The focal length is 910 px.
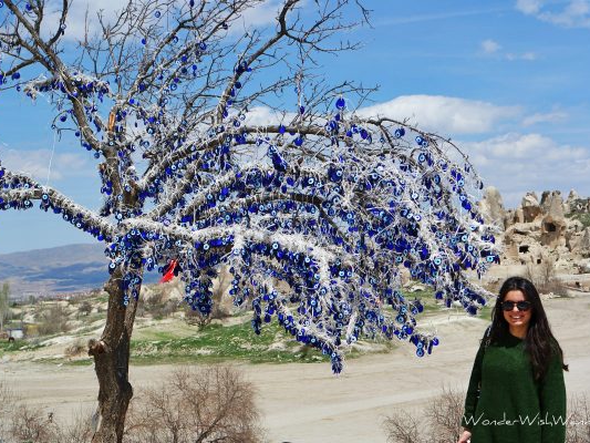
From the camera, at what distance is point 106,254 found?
8.36m

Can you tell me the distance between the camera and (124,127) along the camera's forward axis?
987cm

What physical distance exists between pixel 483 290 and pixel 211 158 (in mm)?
3046

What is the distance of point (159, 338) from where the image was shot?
33.5m

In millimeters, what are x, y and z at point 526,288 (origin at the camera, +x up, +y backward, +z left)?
(-366, -4971, -1263)

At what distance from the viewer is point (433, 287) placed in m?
8.38

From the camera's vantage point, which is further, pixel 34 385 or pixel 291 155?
pixel 34 385

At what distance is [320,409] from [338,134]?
12.8 m

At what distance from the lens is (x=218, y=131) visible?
8967mm

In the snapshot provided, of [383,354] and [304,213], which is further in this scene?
[383,354]

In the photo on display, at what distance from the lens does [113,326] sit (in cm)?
944

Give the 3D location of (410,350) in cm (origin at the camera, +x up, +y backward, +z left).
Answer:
(-409, -2879, -365)

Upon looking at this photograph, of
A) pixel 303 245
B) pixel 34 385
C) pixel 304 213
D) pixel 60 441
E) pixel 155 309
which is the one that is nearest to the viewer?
pixel 303 245

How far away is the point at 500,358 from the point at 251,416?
993cm

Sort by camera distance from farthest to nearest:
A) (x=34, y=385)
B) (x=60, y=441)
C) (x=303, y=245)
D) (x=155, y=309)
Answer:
(x=155, y=309) → (x=34, y=385) → (x=60, y=441) → (x=303, y=245)

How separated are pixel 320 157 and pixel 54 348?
27.4 m

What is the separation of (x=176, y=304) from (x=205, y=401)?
1119 inches

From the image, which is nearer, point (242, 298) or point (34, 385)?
point (242, 298)

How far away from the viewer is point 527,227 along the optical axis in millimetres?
54545

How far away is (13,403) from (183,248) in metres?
10.1

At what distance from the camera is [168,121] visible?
1019cm

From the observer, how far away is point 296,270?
8665 millimetres

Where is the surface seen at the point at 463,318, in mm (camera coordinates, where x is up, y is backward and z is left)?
(-3484, -32713, -6051)
